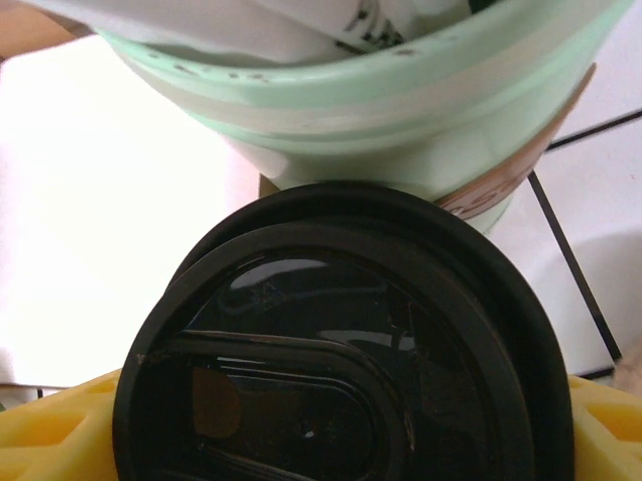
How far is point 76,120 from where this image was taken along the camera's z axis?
22.9 cm

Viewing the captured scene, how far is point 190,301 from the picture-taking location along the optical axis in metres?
0.075

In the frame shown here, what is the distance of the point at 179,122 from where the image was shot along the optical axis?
8.23 inches

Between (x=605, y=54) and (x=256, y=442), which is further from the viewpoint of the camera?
(x=605, y=54)

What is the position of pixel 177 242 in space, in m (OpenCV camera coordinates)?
(-0.071, 0.001, 0.197)

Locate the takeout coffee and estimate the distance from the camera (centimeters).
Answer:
(342, 301), 7.0 centimeters

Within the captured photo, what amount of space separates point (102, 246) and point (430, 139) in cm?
18.9

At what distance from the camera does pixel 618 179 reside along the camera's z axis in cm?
17.5

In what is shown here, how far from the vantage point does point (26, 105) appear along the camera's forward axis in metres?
0.242

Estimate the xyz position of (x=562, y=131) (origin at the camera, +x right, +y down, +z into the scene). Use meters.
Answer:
(0.114, -0.051, 0.186)

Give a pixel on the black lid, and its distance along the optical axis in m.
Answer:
(301, 401), 0.069 m

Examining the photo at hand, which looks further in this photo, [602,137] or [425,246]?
[602,137]

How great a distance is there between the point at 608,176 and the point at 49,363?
286 millimetres

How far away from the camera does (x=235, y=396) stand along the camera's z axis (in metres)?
0.073

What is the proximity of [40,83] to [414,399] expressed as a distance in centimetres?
28.5

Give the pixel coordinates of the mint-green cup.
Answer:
(402,109)

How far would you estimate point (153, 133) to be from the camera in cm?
21.2

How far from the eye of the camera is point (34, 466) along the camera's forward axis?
0.196 feet
